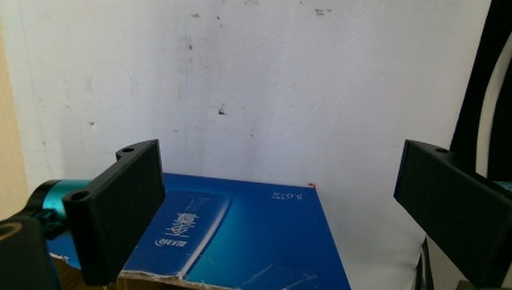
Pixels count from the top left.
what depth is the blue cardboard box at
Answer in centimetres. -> 20.5
